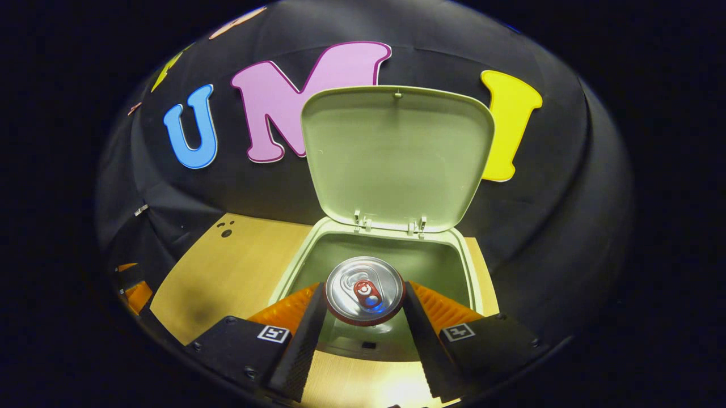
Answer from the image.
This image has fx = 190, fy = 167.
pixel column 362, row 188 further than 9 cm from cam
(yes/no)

Yes.

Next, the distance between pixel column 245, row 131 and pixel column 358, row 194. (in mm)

Roughly 353 mm.

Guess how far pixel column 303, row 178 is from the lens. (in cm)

Roughly 43.3 cm.

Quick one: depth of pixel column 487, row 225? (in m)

Roughly 0.474 m.

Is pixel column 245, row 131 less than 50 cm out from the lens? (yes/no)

Yes.

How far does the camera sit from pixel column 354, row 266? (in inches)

Roughly 5.4 in.

